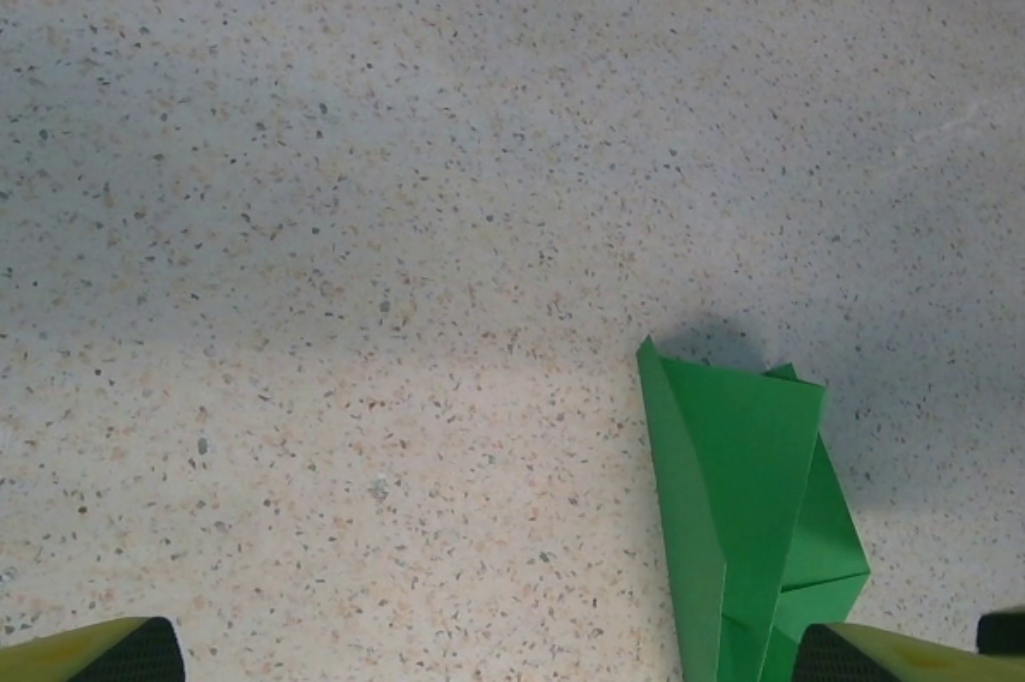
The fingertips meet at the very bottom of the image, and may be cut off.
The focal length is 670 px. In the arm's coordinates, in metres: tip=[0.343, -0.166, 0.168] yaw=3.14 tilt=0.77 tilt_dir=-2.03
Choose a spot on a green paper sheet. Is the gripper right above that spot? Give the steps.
Green paper sheet: pixel (768, 564)
Going straight down, the gripper lands at: (314, 587)
Gap right in the image: about 0.175 m
Gap up in the image: about 0.007 m
Image right, in the arm's axes = (cos(yaw), sin(yaw)) = (cos(3.14), sin(3.14)) = (-1.000, 0.002)
Image up, in the arm's axes = (-sin(yaw), cos(yaw)) = (-0.002, -1.000)
Move = gap right * image right + gap up * image up = 0.175 * (-1.000, 0.002) + 0.007 * (-0.002, -1.000) = (-0.175, -0.007) m
New position = tip + move = (0.343, -0.166) + (-0.175, -0.007) = (0.168, -0.173) m
Length of the move = sqrt((-0.175)^2 + (-0.007)^2) = 0.175 m
Lined up (within 0.02 m)? 0.175 >= 0.02, so no
